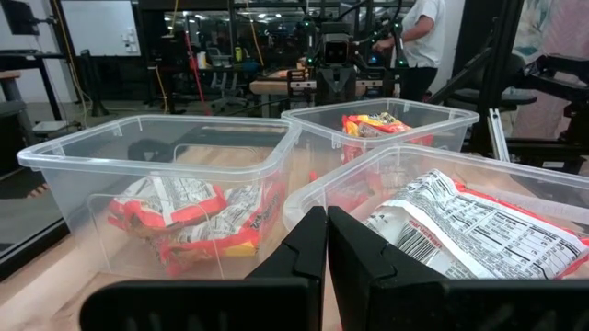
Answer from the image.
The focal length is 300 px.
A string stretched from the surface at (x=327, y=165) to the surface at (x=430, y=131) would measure 135 mm.
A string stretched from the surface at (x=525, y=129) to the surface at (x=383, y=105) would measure 2787 mm.
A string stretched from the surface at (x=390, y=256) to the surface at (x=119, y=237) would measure 322 mm.
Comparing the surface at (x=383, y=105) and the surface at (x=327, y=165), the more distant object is the surface at (x=383, y=105).
